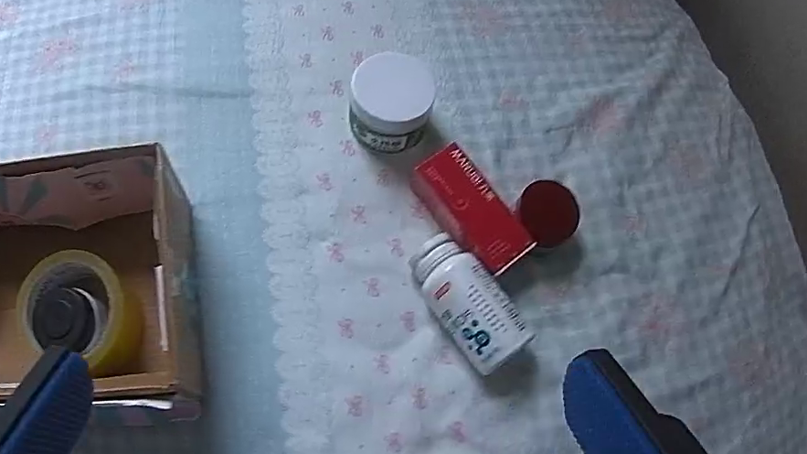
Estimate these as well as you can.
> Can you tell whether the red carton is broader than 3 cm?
yes
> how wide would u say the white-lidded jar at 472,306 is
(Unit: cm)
5.0 cm
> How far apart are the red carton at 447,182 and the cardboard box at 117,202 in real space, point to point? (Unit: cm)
25.9 cm
